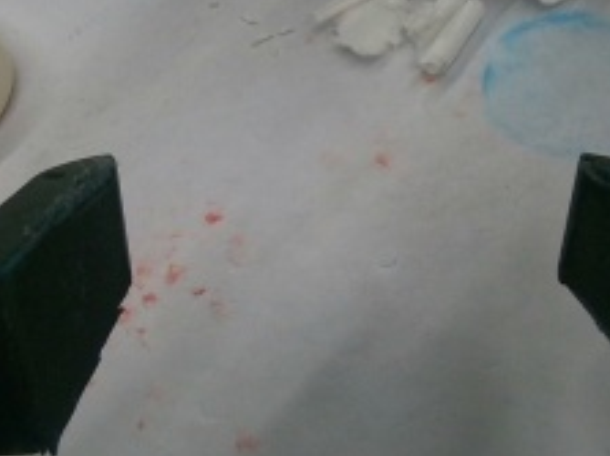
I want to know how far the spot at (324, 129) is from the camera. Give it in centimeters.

Roughly 16.2 centimeters from the viewpoint.

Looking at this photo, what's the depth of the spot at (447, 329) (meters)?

That's 0.125 meters.

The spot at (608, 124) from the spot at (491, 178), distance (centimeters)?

Somewhere around 3.1 centimeters.

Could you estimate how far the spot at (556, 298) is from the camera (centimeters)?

Close to 12.2 centimeters.

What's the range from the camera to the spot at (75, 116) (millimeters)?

191 millimeters from the camera.

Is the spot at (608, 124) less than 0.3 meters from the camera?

Yes.

